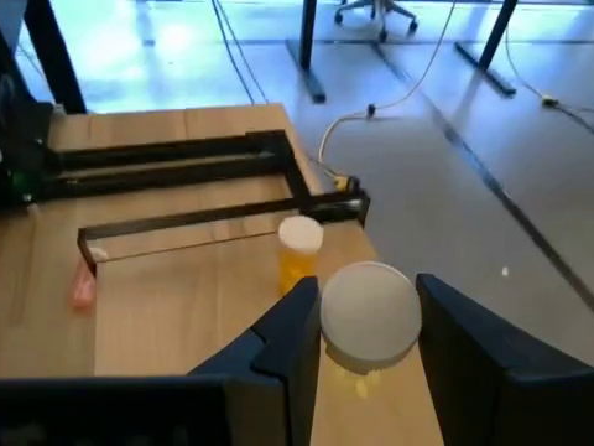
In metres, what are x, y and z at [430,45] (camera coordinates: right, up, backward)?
(1.069, 1.425, -3.133)

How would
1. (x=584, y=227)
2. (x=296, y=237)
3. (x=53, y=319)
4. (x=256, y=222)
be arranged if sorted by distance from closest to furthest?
(x=296, y=237), (x=256, y=222), (x=53, y=319), (x=584, y=227)

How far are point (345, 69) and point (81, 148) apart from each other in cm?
240.6

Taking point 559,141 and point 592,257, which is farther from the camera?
point 559,141

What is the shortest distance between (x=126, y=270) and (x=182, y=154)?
0.324m

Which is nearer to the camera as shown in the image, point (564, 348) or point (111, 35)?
point (564, 348)

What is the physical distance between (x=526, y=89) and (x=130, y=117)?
9.658 ft

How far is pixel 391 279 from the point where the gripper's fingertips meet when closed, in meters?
0.008

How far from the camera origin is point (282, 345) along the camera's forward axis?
0.225ft

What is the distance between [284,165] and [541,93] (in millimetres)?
2881

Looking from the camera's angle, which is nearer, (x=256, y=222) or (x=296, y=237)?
(x=296, y=237)

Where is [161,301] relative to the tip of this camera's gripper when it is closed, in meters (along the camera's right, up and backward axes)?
(-0.108, -0.033, -0.164)

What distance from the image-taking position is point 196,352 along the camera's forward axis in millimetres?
250

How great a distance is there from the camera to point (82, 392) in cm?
3.7

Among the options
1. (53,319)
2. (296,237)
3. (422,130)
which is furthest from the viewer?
(422,130)

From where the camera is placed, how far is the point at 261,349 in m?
0.067

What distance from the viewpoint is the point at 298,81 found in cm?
255.6

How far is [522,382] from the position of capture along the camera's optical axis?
53 millimetres

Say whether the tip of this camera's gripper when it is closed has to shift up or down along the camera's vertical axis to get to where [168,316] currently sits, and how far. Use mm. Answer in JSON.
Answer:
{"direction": "down", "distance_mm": 41}

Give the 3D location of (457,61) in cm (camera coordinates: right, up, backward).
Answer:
(122.8, 123.7, -297.2)

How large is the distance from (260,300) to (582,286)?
178.6 centimetres

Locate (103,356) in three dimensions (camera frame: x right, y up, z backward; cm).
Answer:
(-11.3, -7.8, -24.5)

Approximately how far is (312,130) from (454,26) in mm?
2058

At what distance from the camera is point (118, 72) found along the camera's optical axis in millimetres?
2433

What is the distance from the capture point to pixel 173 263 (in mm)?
293

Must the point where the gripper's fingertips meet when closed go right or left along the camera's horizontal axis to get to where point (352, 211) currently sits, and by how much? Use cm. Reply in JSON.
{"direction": "right", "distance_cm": 2.5}

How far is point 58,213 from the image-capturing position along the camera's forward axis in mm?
509
